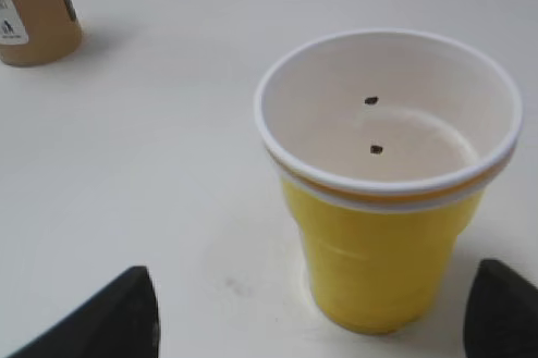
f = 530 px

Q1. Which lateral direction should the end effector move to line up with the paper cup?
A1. right

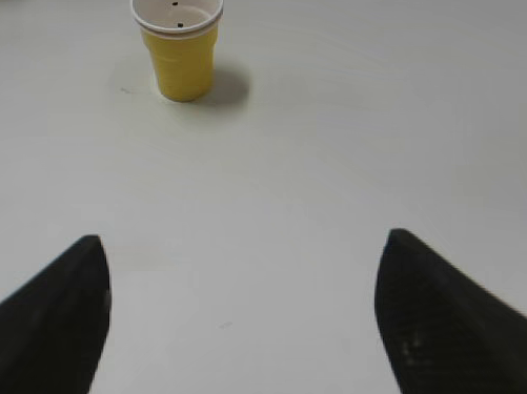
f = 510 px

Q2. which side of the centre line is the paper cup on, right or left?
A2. left

